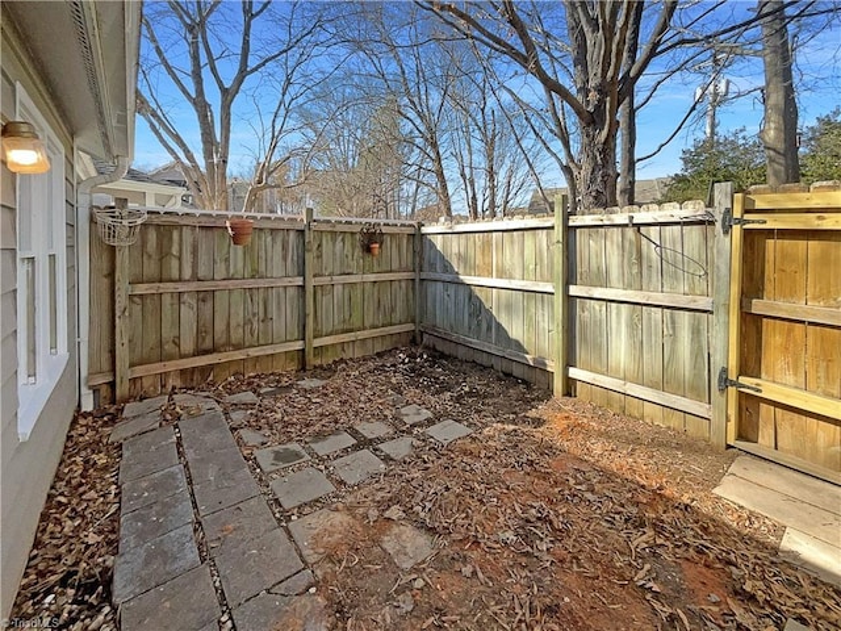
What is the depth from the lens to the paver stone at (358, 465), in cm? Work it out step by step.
Edge pixels: (338, 476), (377, 456)
Actual size across the line of sight ≈ 29.1 cm
Size in pixels = √((377 - 338)² + (476 - 456)²) = 44 px
Focal length ≈ 430 px
Depth = focal length × actual size / size in pixels = 430 × 29.1 / 44 = 284.4 cm
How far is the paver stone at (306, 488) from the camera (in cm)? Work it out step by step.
Edge pixels: (275, 497), (327, 478)
Actual size across the line of sight ≈ 33.3 cm
Size in pixels = √((327 - 275)² + (497 - 478)²) = 55 px
Depth = focal length × actual size / size in pixels = 430 × 33.3 / 55 = 260.3 cm
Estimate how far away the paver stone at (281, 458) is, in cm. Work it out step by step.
Edge pixels: (257, 463), (304, 449)
Actual size across the line of sight ≈ 33.5 cm
Size in pixels = √((304 - 257)² + (463 - 449)²) = 49 px
Depth = focal length × actual size / size in pixels = 430 × 33.5 / 49 = 294.0 cm
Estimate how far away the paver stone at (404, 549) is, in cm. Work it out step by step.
Edge pixels: (392, 525), (422, 562)
Actual size across the line of sight ≈ 23.1 cm
Size in pixels = √((422 - 392)² + (562 - 525)²) = 48 px
Depth = focal length × actual size / size in pixels = 430 × 23.1 / 48 = 206.9 cm
